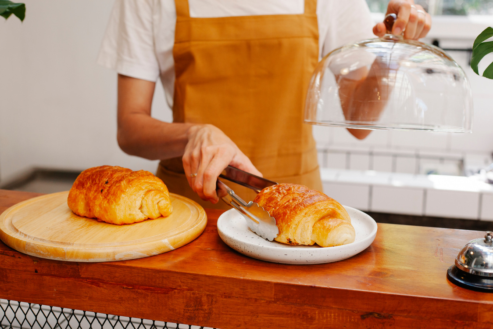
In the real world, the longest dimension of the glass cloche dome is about twenty-four centimetres.
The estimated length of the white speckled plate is twenty centimetres.
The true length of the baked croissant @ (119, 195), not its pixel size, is sixteen centimetres.
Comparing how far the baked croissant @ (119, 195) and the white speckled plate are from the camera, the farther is the baked croissant.
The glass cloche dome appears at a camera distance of eighty-eight centimetres.
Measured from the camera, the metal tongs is eighty-five centimetres away.
